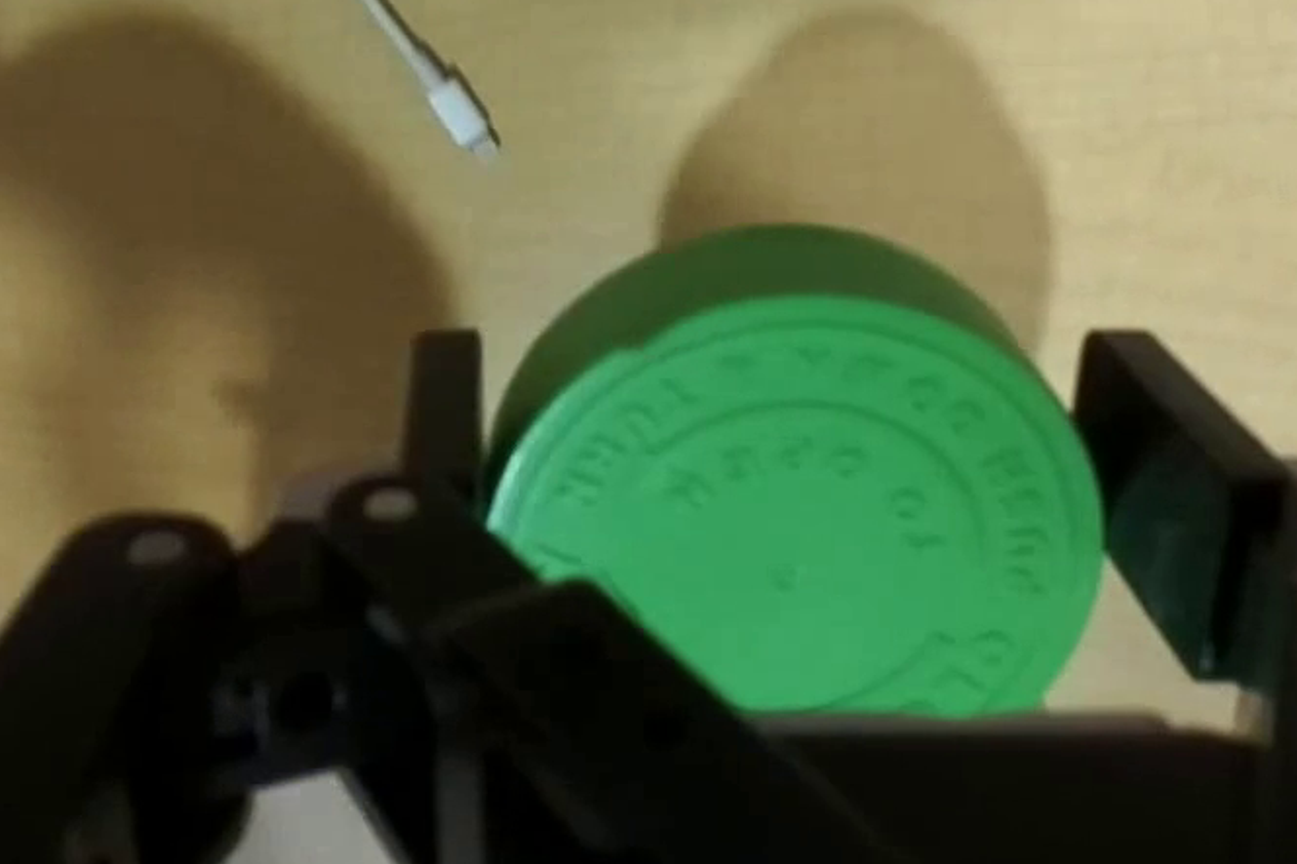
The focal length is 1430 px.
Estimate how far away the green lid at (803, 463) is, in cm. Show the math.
Real size ≈ 6.5 cm
Edge pixels: (573, 308), (1074, 647)
Size in pixels = √((1074 − 573)² + (647 − 308)²) = 605 px
Distance = focal length × real size / size in pixels = 1430 × 6.5 / 605 = 15.4 cm
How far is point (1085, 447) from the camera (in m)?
0.151
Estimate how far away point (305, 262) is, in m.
0.382
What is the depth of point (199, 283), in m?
0.389
